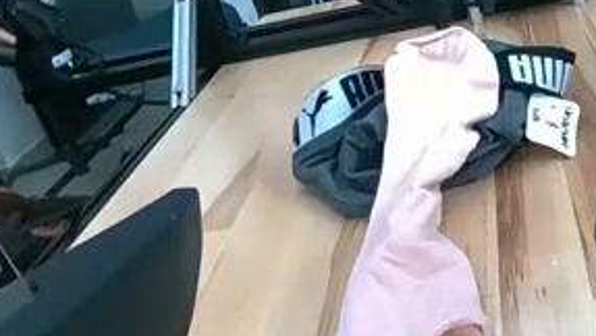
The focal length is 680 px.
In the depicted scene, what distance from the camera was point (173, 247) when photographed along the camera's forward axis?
9.4cm

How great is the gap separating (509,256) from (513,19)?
381 millimetres

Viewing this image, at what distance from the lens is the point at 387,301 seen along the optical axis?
13.81 inches

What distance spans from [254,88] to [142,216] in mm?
639

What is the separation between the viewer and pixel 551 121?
441 millimetres

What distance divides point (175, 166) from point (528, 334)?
36.7cm

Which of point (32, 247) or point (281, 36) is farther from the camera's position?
point (281, 36)

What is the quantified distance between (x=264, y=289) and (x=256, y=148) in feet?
0.66

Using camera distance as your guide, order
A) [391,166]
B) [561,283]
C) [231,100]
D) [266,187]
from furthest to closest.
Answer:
[231,100]
[266,187]
[391,166]
[561,283]

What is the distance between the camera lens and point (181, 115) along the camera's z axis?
72.1 cm

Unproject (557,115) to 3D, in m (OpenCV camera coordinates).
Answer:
(0.175, -0.035, 0.443)

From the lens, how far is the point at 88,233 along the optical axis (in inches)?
20.84

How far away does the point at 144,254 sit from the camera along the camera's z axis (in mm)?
85

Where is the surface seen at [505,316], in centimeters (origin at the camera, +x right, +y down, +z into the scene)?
(10.1, 7.2, 33.1)

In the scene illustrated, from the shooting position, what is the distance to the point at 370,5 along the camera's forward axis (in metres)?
0.71

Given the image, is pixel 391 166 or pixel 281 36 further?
pixel 281 36

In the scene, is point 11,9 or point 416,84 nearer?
point 416,84

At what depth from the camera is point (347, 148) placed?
1.518ft

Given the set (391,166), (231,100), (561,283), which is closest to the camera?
(561,283)

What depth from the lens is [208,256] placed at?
0.46 metres

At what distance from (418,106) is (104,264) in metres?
0.38

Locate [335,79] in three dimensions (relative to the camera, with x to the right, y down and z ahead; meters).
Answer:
(0.029, -0.068, 0.517)

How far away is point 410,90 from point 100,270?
38.7 centimetres
